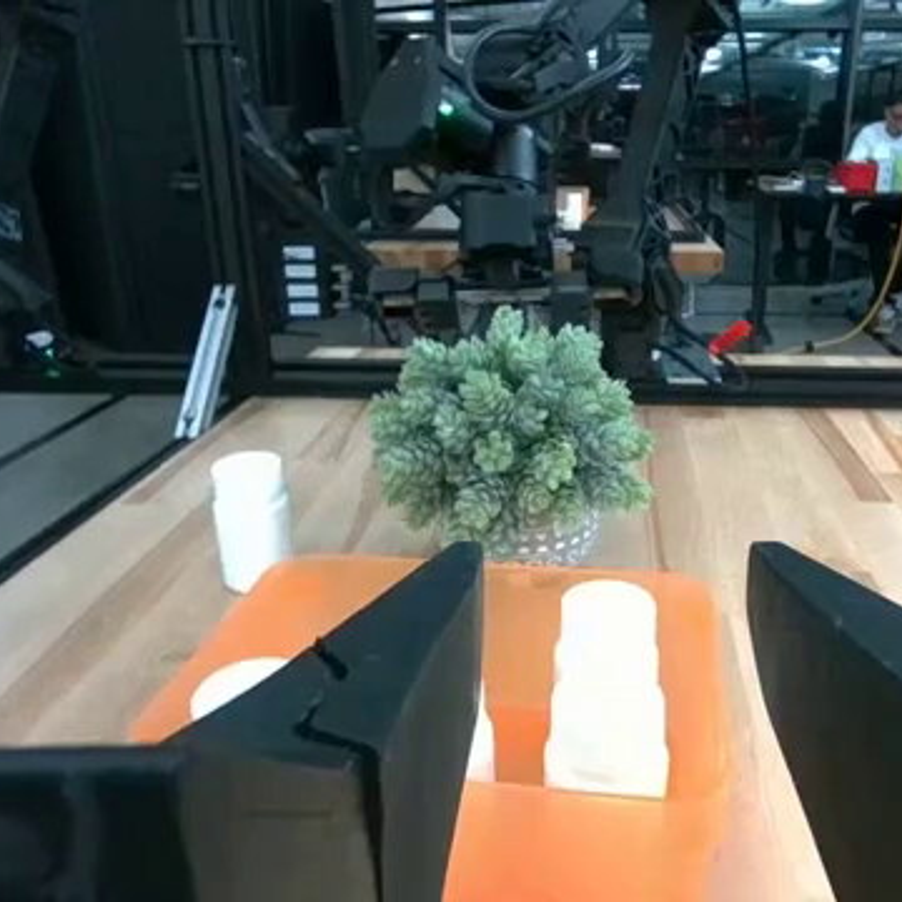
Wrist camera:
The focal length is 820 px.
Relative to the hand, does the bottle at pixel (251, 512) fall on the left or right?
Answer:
For the bottle at pixel (251, 512), it's left.
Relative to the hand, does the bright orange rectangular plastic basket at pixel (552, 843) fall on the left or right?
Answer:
For the bright orange rectangular plastic basket at pixel (552, 843), it's left.
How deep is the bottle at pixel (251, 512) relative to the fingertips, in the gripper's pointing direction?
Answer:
It's 299 mm.
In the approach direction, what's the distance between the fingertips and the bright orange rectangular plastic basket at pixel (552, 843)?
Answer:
84 mm from the fingertips.
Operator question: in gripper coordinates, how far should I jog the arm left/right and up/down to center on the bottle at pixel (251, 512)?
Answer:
To line the gripper up with the bottle at pixel (251, 512) in its own frame, it should move 173 mm to the left and 128 mm down.
